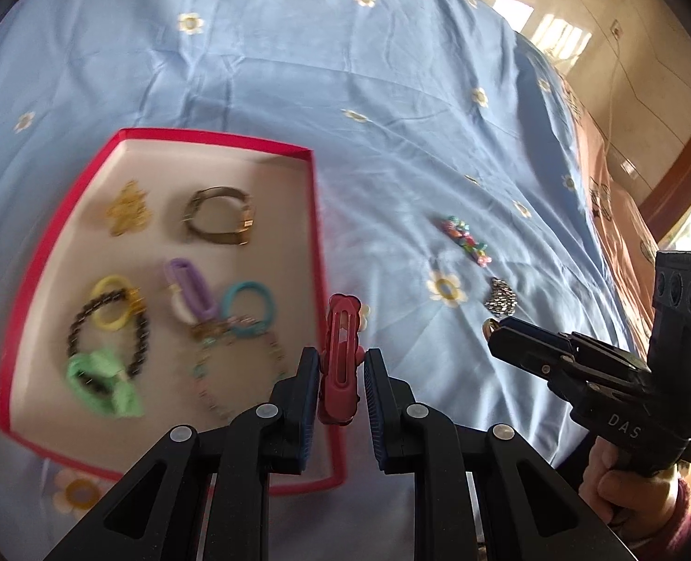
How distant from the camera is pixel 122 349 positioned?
0.131 m

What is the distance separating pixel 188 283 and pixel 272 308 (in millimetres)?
58

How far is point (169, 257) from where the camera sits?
0.584 ft

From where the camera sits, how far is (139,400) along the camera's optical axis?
0.395 feet

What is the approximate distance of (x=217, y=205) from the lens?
0.720 feet

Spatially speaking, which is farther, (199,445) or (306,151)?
(306,151)

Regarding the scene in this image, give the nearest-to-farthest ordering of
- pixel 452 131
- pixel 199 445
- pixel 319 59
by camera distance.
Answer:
pixel 199 445 < pixel 319 59 < pixel 452 131

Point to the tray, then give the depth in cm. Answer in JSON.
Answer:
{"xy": [206, 137], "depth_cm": 23.3}

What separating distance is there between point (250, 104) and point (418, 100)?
1.041ft

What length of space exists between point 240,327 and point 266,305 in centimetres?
2.5

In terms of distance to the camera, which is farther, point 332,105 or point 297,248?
point 332,105

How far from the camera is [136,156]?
0.695 ft

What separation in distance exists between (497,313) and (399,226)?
13.4 cm

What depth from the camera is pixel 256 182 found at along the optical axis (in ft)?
0.816

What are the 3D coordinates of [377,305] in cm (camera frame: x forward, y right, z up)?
(21.4, 2.4, -1.9)

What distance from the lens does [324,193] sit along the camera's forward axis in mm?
280

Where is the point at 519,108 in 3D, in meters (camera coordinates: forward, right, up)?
(0.551, 0.463, 0.457)

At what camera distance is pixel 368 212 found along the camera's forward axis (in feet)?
0.922
